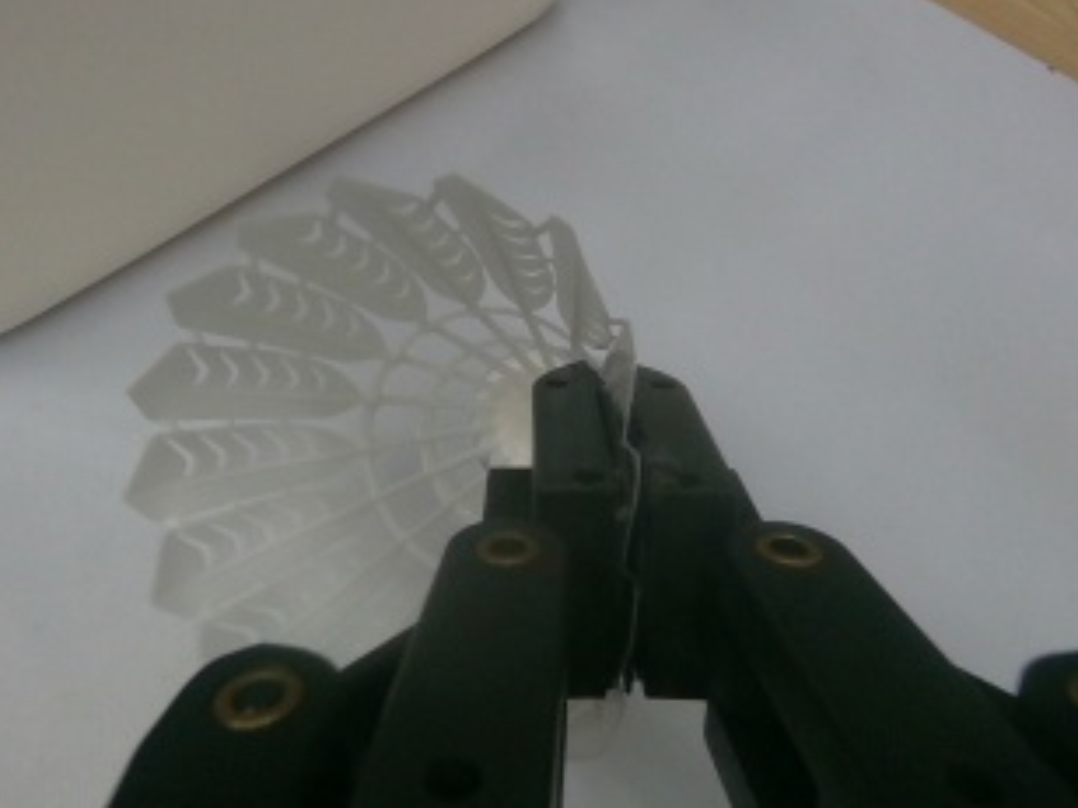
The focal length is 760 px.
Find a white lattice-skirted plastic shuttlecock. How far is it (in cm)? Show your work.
Position in the image: (341, 397)
Opposite edges: (156, 596), (524, 222)
Size in pixels = √((524 − 156)² + (596 − 222)²) = 525 px
Real size ≈ 11.6 cm
Distance = focal length × real size / size in pixels = 760 × 11.6 / 525 = 16.8 cm
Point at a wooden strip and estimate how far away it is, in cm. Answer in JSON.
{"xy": [1062, 26], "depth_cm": 32.3}
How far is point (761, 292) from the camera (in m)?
0.221
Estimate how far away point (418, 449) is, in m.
0.162
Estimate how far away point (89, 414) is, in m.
0.187
